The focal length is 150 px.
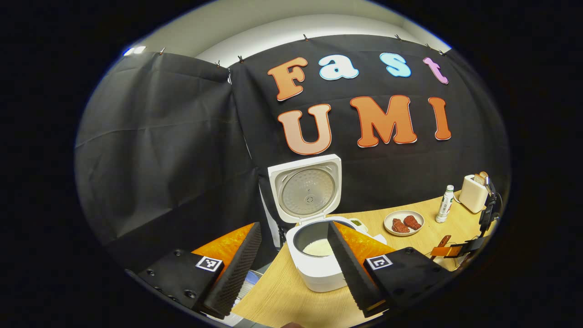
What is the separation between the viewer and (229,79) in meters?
0.922

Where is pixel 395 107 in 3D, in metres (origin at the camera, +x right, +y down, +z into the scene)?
(0.547, -0.354, 0.572)

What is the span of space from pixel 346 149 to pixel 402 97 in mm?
492

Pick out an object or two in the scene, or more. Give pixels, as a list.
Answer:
- rice cooker [316,255]

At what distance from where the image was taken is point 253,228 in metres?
0.132

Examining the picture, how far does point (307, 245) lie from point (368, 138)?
65.1 centimetres

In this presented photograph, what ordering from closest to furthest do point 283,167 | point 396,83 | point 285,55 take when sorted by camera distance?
point 283,167 → point 396,83 → point 285,55

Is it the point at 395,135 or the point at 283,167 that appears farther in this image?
the point at 395,135

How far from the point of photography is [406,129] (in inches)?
22.61

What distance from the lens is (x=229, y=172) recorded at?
80.4cm

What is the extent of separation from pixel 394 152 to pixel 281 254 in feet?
2.575

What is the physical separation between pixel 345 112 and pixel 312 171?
49.0 cm

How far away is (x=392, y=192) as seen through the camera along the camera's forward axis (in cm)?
68.3

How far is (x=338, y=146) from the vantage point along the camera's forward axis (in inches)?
30.36

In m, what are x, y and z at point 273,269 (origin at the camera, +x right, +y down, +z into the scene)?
(-0.069, 0.439, 0.413)

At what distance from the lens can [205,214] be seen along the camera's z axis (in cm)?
58.2

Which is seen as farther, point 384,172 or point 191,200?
point 384,172

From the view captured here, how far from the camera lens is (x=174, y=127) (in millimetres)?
493
